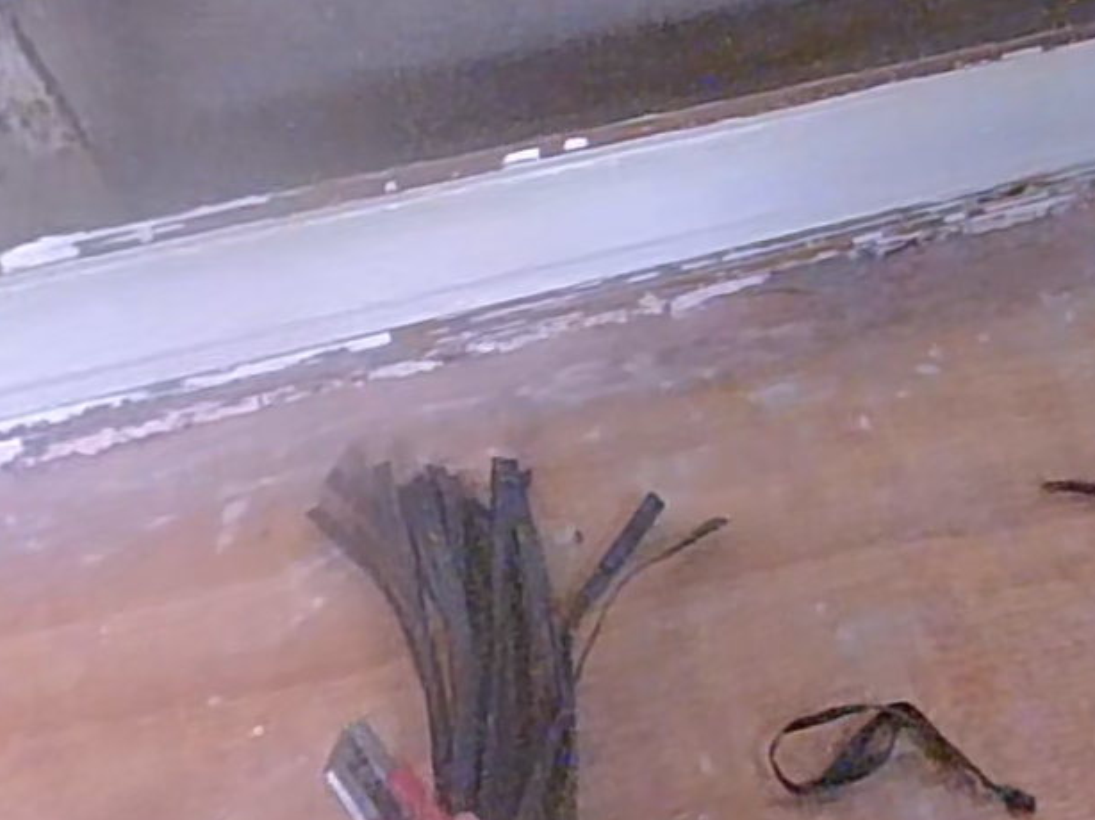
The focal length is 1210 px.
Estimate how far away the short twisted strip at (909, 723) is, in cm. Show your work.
Opposite edges: (771, 775), (1033, 795)
Real size ≈ 12.0 cm
Size in the image = √((1033 − 771)² + (795 − 775)²) = 263 px
Depth = focal length × real size / size in the image = 1210 × 12.0 / 263 = 55.2 cm
